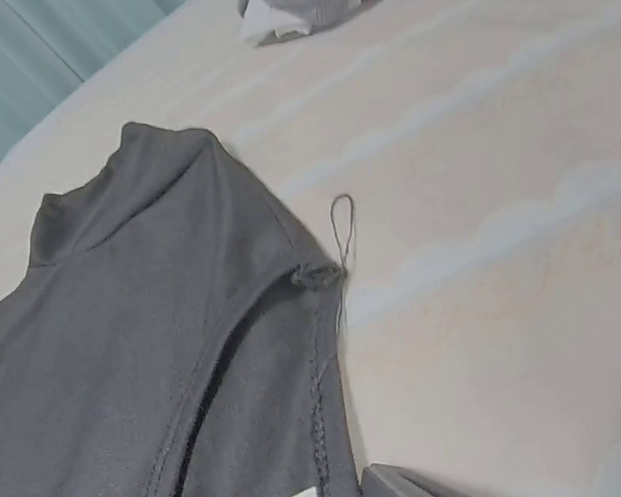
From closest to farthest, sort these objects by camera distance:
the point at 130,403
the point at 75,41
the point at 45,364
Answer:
the point at 130,403, the point at 45,364, the point at 75,41

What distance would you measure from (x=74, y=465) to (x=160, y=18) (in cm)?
153.0

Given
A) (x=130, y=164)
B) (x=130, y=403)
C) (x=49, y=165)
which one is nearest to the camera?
(x=130, y=403)

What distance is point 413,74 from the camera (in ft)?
0.68

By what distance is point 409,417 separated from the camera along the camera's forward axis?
10.7 centimetres

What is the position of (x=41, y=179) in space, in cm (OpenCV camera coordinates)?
(-39.8, -11.3, 52.1)

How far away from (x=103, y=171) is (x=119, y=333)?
20.9 cm

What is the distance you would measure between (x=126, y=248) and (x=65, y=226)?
0.12 meters

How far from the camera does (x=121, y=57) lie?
3.314 ft

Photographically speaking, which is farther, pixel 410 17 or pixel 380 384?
pixel 410 17

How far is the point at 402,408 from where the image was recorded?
0.11 meters

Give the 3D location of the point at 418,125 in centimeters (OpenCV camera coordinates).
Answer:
(4.9, -5.3, 18.2)

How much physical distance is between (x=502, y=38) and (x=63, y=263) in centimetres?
30.1

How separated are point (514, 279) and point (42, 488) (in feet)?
0.63

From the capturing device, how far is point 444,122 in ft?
0.57

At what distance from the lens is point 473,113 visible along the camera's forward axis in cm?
17.0

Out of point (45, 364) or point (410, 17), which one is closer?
point (45, 364)

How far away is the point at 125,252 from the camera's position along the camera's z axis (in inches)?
8.70

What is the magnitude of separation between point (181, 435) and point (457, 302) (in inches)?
3.80

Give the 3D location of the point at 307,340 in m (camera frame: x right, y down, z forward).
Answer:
(0.000, 0.029, 0.131)

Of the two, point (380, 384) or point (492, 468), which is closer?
point (492, 468)

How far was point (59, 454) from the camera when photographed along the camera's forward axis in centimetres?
13.9

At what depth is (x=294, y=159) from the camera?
0.686 ft
